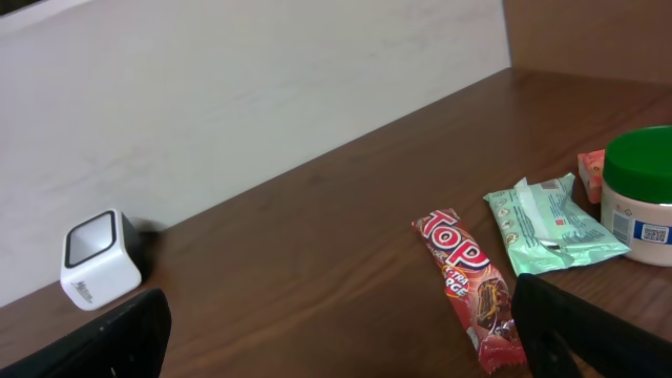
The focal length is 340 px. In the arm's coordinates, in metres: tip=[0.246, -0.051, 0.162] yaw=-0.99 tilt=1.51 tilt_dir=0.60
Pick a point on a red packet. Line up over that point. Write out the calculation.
Red packet: pixel (490, 321)
Spot straight below the gripper: below the picture
Error right in the picture ≈ 0.058 m
Error up in the picture ≈ 0.079 m
Picture right, in the arm's axes = (cos(yaw), sin(yaw)) = (cos(-0.99), sin(-0.99)) = (0.549, -0.836)
Picture up, in the arm's axes = (-sin(yaw), cos(yaw)) = (0.836, 0.549)
Move = error right × picture right + error up × picture up = 0.058 × (0.549, -0.836) + 0.079 × (0.836, 0.549) = (0.098, -0.005) m
New position = tip + move = (0.246, -0.051) + (0.098, -0.005) = (0.344, -0.056) m
Distance to move = √(0.098² + (-0.005)²) = 0.098 m
Lined up before the move (within 0.02 m)? 0.098 ≥ 0.02, so no
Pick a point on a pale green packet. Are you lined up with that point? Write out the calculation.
Pale green packet: pixel (557, 239)
Spot straight below the gripper: below the picture
Error right in the picture ≈ 0.127 m
Error up in the picture ≈ 0.134 m
Picture right, in the arm's axes = (cos(yaw), sin(yaw)) = (cos(-0.99), sin(-0.99)) = (0.549, -0.836)
Picture up, in the arm's axes = (-sin(yaw), cos(yaw)) = (0.836, 0.549)
Move = error right × picture right + error up × picture up = 0.127 × (0.549, -0.836) + 0.134 × (0.836, 0.549) = (0.182, -0.033) m
New position = tip + move = (0.246, -0.051) + (0.182, -0.033) = (0.428, -0.084) m
Distance to move = √(0.182² + (-0.033)²) = 0.185 m
Lined up (within 0.02 m)? 0.185 ≥ 0.02, so no
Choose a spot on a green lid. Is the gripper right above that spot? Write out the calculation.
Green lid: pixel (637, 158)
Spot straight below the gripper: below the picture
Error right in the picture ≈ 0.179 m
Error up in the picture ≈ 0.134 m
Picture right, in the arm's axes = (cos(yaw), sin(yaw)) = (cos(-0.99), sin(-0.99)) = (0.549, -0.836)
Picture up, in the arm's axes = (-sin(yaw), cos(yaw)) = (0.836, 0.549)
Move = error right × picture right + error up × picture up = 0.179 × (0.549, -0.836) + 0.134 × (0.836, 0.549) = (0.210, -0.076) m
New position = tip + move = (0.246, -0.051) + (0.210, -0.076) = (0.456, -0.127) m
Distance to move = √(0.210² + (-0.076)²) = 0.223 m
Lined up (within 0.02 m)? 0.223 ≥ 0.02, so no
